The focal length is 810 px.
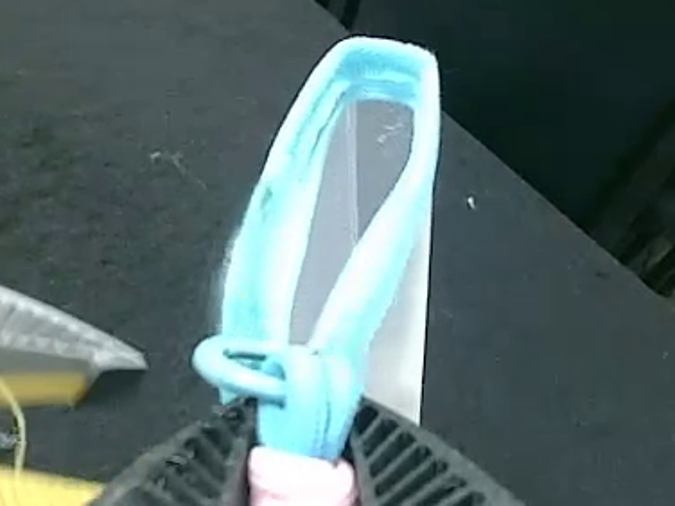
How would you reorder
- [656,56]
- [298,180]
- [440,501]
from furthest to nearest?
[656,56] → [298,180] → [440,501]

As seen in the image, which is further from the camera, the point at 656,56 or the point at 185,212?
the point at 656,56

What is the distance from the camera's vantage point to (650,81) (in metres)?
0.636

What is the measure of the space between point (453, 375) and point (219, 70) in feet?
0.797

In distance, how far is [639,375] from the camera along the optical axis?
42.7cm

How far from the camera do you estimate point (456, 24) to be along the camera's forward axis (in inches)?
28.24

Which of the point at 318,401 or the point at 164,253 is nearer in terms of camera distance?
the point at 318,401

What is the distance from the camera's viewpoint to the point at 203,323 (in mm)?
384

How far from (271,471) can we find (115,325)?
27.0cm

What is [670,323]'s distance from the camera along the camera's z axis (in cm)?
45.9

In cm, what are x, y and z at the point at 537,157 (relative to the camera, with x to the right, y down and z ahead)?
(18.5, -8.9, 74.3)

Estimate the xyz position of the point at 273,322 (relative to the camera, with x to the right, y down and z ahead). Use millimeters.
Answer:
(-11, 12, 139)

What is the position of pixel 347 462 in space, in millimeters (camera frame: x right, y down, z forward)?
(1, 32, 122)

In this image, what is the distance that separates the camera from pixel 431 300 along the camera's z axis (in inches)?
16.74

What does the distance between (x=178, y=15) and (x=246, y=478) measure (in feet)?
1.530

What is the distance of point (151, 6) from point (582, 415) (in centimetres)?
36.6

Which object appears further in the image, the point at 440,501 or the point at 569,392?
the point at 569,392

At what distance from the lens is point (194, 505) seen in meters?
0.102

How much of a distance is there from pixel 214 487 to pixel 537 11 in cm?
62.4

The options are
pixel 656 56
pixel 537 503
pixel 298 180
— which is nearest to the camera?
pixel 298 180

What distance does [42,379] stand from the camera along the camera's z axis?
215mm

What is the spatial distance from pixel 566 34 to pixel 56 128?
1.350 ft

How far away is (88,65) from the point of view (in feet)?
1.577
